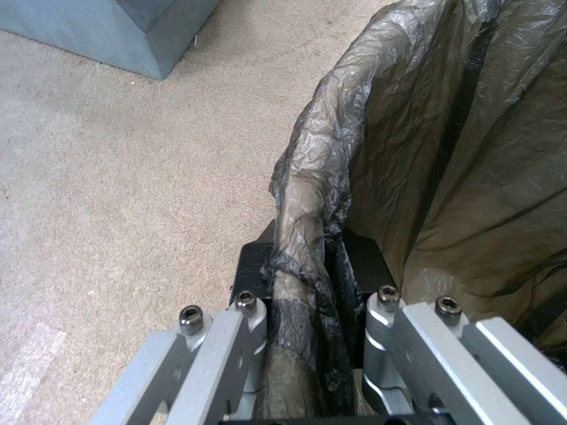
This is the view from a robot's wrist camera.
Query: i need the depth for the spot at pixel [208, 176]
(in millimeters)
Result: 439 mm.
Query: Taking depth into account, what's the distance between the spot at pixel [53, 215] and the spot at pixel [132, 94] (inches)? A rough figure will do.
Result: 8 in.
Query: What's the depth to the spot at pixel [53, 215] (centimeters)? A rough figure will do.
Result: 44 cm.
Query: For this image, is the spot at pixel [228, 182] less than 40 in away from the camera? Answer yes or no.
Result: Yes.
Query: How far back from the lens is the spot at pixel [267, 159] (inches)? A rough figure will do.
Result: 17 in.
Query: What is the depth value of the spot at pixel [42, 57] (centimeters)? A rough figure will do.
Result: 60 cm.
